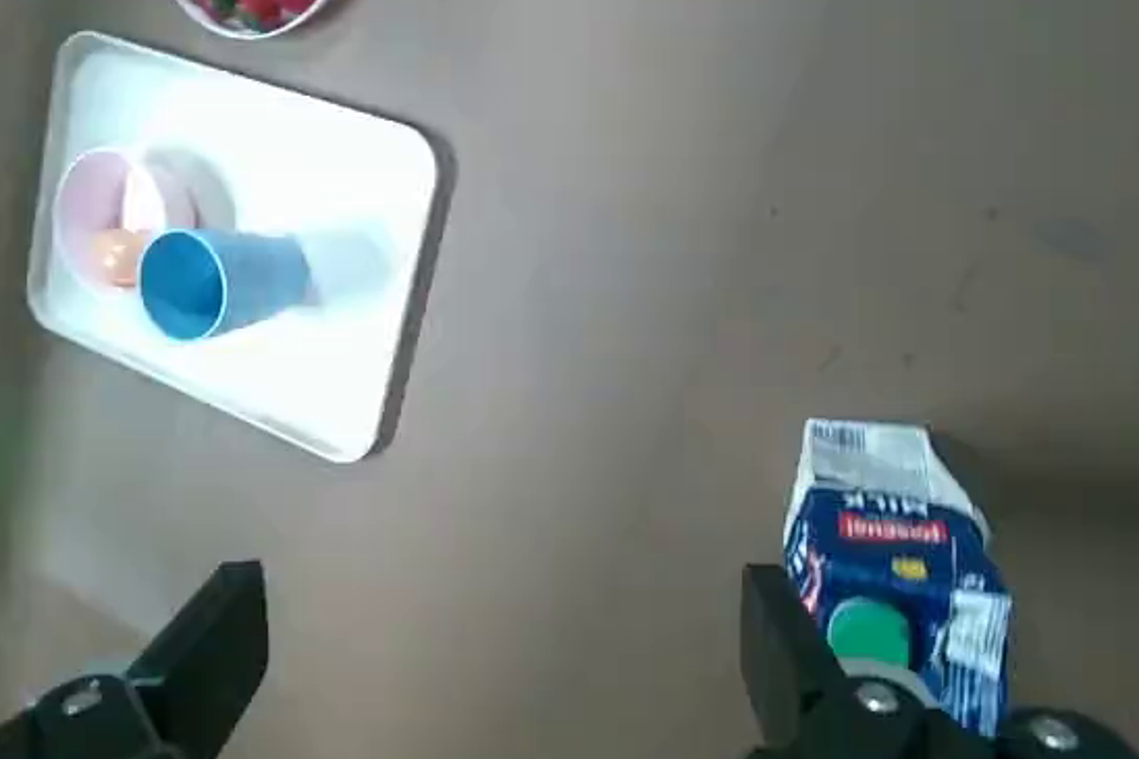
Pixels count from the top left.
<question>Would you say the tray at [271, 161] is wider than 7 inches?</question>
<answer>yes</answer>
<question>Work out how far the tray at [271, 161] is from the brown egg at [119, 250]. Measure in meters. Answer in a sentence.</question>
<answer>Taking depth into account, the tray at [271, 161] and the brown egg at [119, 250] are 0.154 meters apart.</answer>
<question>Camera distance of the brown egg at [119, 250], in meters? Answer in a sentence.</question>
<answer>From where the picture was taken, the brown egg at [119, 250] is about 0.653 meters away.</answer>
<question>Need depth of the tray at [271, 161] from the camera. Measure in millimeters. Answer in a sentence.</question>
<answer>Measured from the camera, the tray at [271, 161] is 624 millimeters away.</answer>
